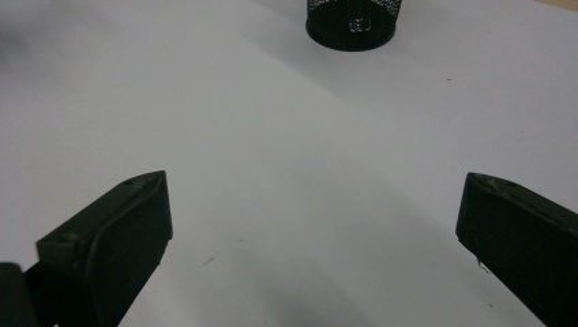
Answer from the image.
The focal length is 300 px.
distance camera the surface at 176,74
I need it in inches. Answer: 9.8
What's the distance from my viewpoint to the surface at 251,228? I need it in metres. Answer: 0.166
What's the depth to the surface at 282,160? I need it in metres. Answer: 0.192
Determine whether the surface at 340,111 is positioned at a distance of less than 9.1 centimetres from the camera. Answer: No.
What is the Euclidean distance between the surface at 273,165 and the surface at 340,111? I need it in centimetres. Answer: 6.7
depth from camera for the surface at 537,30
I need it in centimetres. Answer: 26.2
